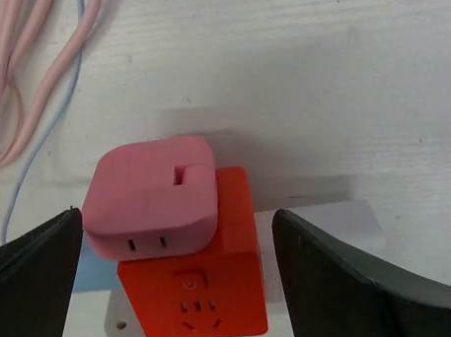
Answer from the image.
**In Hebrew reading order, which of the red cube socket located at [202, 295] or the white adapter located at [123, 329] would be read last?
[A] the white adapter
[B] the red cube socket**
[A]

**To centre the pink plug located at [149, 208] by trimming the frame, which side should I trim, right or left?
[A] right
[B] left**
[A]

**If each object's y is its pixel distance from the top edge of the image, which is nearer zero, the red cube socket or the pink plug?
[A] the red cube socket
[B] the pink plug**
[B]

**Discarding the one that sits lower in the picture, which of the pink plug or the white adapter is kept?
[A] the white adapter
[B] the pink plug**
[B]

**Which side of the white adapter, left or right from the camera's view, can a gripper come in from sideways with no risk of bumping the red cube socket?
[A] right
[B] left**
[B]

